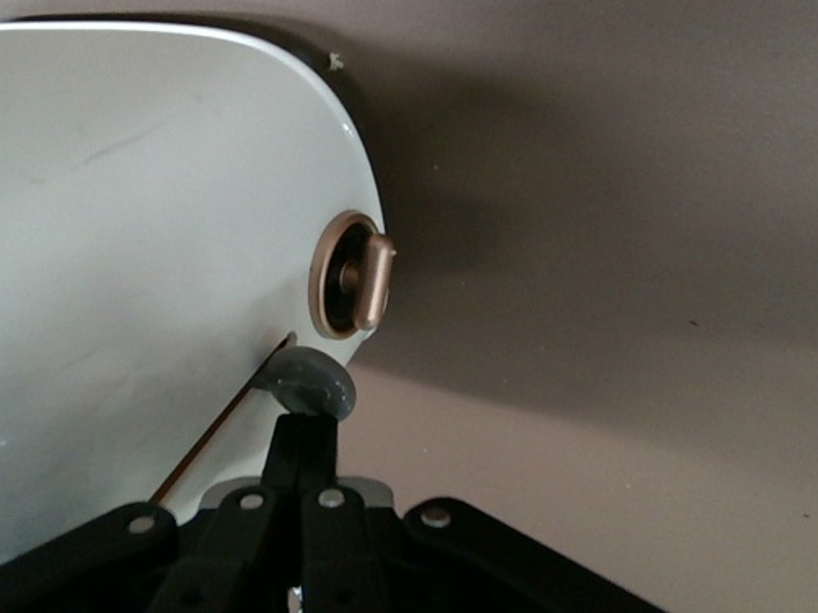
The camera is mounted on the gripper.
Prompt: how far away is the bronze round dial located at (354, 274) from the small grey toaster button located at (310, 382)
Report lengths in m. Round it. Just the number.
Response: 0.05

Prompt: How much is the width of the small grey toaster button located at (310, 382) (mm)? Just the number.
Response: 16

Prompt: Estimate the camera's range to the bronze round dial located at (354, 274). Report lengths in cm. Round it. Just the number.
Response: 19

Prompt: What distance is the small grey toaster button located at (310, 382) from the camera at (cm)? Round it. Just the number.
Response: 15

